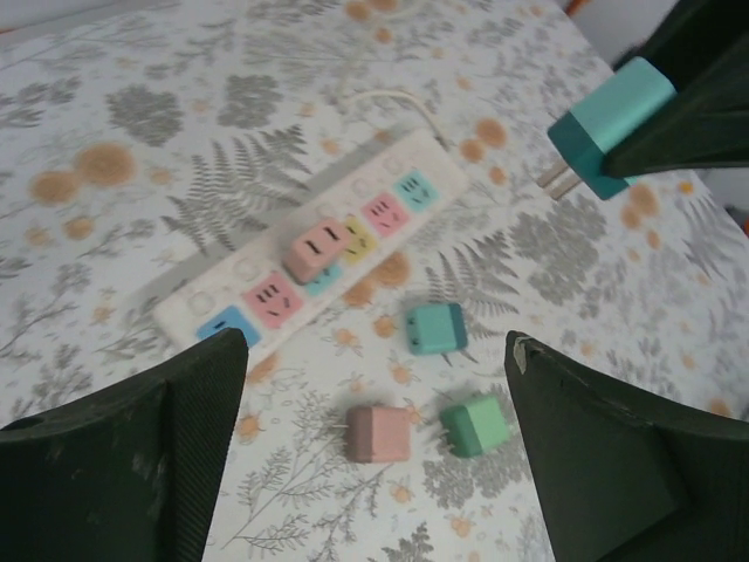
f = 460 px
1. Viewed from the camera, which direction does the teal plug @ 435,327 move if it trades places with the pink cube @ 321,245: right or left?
left
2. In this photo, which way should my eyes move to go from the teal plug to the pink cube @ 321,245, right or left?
left
